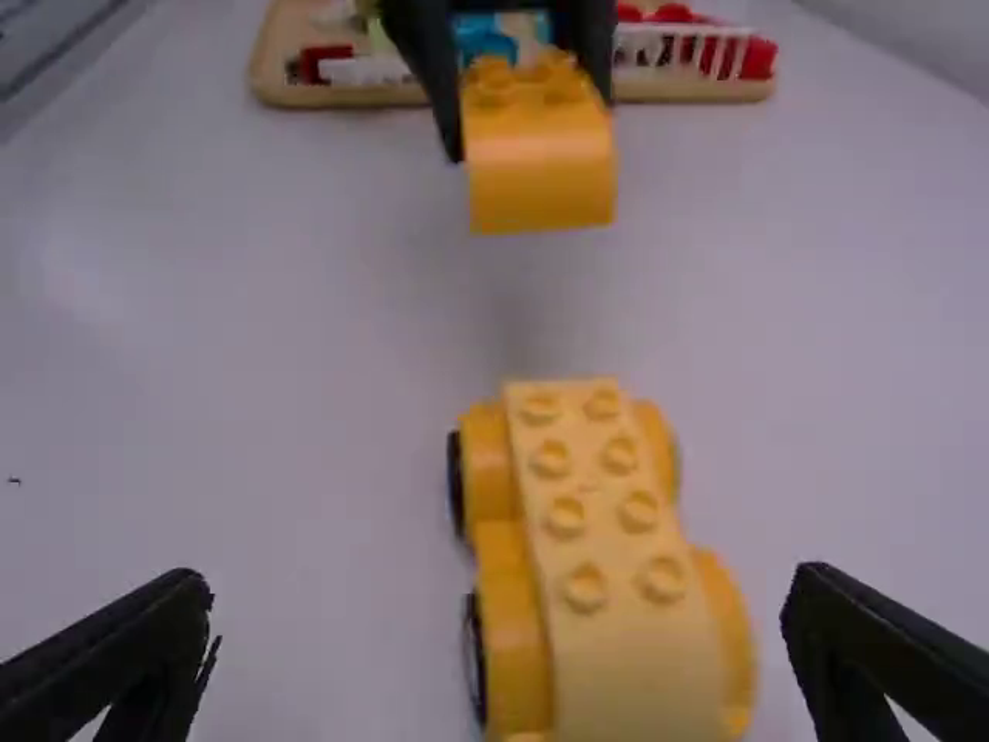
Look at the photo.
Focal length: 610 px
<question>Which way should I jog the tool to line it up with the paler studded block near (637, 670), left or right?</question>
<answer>Should be right.</answer>
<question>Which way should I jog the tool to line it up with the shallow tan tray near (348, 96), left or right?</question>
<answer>Should be left.</answer>
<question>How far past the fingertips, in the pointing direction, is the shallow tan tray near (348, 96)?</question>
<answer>Still 34.9 cm.</answer>
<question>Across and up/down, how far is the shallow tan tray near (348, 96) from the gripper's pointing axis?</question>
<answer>It's 9.6 cm to the left and 6.7 cm up.</answer>
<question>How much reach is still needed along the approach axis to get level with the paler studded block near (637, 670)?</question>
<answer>About 0.7 cm.</answer>
